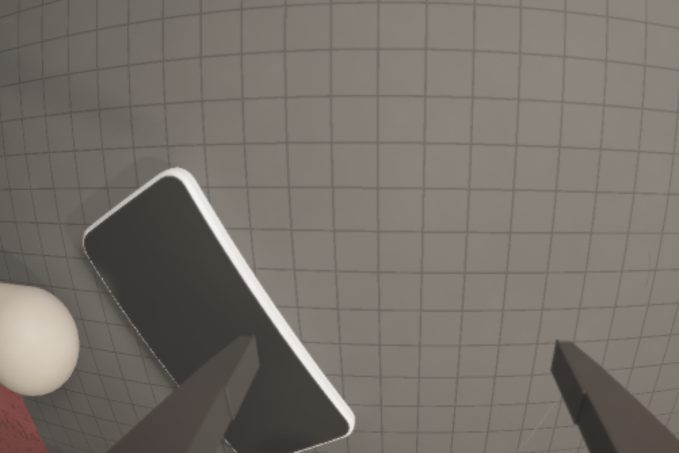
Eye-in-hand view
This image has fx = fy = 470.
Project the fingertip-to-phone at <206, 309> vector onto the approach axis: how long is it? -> 2.6 in.
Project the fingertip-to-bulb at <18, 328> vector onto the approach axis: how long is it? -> 1.1 in.
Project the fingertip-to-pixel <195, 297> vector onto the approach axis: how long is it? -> 2.6 in.
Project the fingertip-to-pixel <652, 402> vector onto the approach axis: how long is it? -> 2.9 in.
